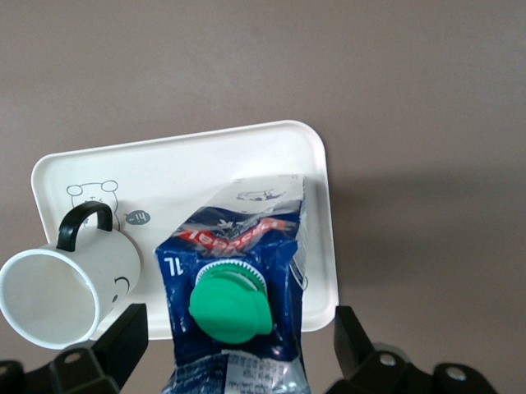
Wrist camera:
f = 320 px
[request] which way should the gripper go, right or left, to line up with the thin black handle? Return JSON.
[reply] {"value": "left"}
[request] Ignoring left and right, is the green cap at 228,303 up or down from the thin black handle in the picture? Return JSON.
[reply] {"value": "down"}
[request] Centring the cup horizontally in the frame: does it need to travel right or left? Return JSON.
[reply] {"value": "right"}
